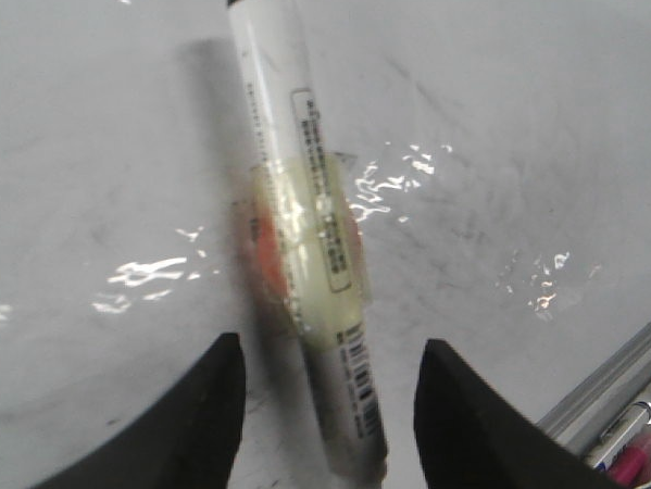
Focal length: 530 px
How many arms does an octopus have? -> An octopus has eight arms.
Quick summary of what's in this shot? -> A slim white pen-like item with printed text and a barcode lies across a shiny grey surface, with two dark gripper fingers at the bottom of the frame.
Say how much deeper the point at (475,192) sits than the point at (117,464). (in millimeters) Roughly is fine. -> 120 millimeters
ok so the point at (150,414) and the marker pen at (300,235), which one is further away from the camera in this shot -> The marker pen at (300,235)
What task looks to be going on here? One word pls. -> Grasping
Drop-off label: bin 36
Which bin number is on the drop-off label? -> The drop-off label says bin 36.
